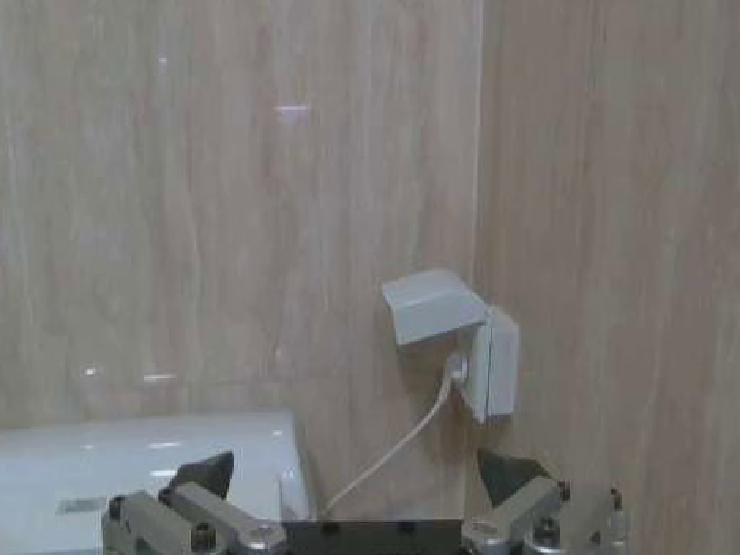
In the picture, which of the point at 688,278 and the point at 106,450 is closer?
the point at 688,278

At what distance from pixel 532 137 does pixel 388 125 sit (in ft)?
0.659

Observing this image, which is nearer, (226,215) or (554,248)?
(554,248)

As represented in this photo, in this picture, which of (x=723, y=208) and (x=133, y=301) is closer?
(x=723, y=208)

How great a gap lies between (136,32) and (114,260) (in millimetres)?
225

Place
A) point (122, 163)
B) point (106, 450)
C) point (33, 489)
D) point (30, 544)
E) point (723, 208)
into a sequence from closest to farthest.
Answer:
1. point (723, 208)
2. point (30, 544)
3. point (33, 489)
4. point (106, 450)
5. point (122, 163)

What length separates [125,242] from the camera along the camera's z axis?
67.3 cm

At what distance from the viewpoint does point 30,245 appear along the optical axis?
0.651 meters

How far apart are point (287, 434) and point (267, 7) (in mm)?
414

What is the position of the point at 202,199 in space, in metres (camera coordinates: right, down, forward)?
(-0.228, -0.079, 0.685)

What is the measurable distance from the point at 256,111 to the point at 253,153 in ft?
0.139

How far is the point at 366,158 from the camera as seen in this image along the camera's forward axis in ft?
2.368

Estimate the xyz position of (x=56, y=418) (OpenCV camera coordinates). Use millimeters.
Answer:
(-442, 148, 682)

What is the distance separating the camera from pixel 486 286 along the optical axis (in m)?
0.720

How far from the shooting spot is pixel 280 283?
719 mm

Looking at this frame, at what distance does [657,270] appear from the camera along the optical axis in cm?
42.1

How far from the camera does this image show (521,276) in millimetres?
631

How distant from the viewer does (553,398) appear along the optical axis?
56.3cm

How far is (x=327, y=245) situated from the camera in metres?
0.725

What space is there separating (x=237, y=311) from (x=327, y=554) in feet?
1.953

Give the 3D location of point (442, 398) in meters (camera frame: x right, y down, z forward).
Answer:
(0.093, 0.119, 0.675)

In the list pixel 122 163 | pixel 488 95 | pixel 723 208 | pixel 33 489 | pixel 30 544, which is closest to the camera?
pixel 723 208

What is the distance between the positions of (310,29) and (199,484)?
59.4 cm
